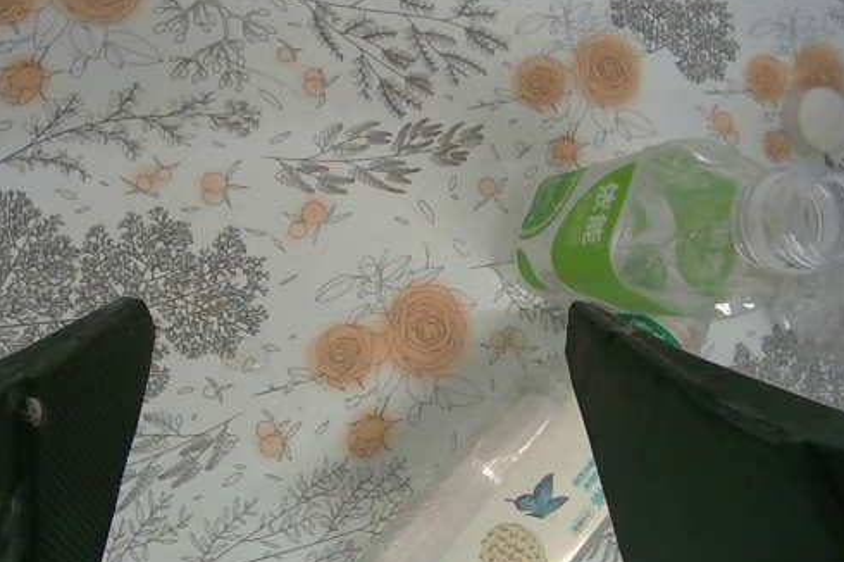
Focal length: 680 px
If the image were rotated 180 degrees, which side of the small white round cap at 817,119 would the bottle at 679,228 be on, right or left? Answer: Right.
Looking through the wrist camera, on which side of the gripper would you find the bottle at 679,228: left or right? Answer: Right.
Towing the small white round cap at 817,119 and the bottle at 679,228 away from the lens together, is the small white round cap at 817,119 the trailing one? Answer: No.
